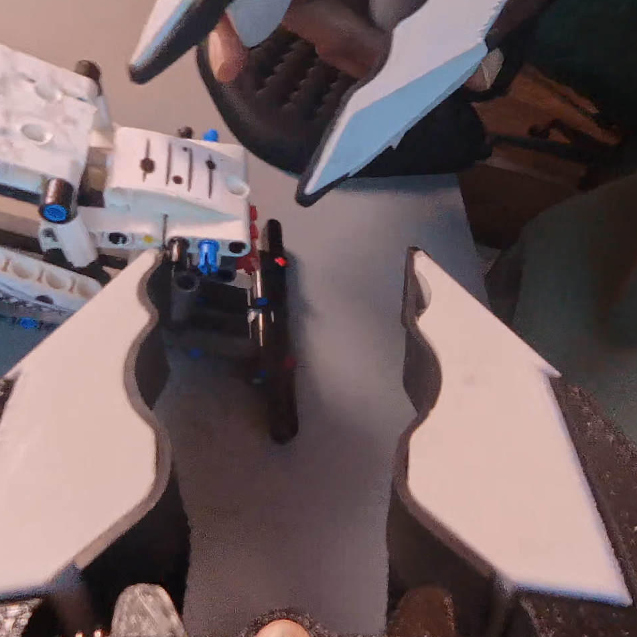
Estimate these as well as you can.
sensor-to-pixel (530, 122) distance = 201.0 cm
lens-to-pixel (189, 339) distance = 18.8 cm
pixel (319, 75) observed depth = 30.9 cm
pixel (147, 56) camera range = 14.2 cm
